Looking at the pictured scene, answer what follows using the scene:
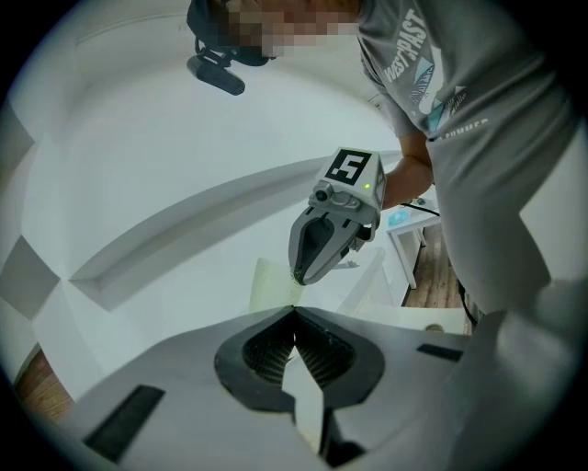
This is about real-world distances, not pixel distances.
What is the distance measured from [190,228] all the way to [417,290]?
1.685 metres

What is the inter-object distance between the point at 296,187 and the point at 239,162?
0.338 metres

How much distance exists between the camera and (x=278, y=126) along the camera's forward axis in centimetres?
55.4

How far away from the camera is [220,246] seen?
0.478 metres

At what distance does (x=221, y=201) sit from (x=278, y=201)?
251 mm

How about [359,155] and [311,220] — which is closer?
[359,155]

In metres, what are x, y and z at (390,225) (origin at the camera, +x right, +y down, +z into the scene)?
(0.803, -0.082, 1.033)

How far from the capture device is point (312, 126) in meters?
0.683

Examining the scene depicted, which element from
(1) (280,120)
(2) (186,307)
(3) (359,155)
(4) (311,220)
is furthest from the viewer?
(1) (280,120)

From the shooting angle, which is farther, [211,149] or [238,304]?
[238,304]

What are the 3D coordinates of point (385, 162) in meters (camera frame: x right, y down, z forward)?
(1.128, -0.910, 1.427)

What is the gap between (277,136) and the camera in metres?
0.535

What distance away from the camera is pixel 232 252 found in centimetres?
49.5

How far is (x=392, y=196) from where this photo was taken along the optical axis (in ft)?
0.750

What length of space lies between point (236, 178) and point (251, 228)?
209mm

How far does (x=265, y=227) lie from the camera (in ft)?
1.898

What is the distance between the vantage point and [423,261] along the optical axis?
3.928ft

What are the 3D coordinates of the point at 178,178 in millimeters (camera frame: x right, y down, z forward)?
(-343, -168, 324)

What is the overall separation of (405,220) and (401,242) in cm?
26.8

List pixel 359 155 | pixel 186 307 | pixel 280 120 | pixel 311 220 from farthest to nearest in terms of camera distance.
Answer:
pixel 280 120, pixel 186 307, pixel 311 220, pixel 359 155

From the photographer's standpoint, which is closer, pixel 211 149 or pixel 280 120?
pixel 211 149

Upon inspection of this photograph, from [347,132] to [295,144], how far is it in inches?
24.93

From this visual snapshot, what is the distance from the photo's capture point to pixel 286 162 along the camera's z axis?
0.524 m
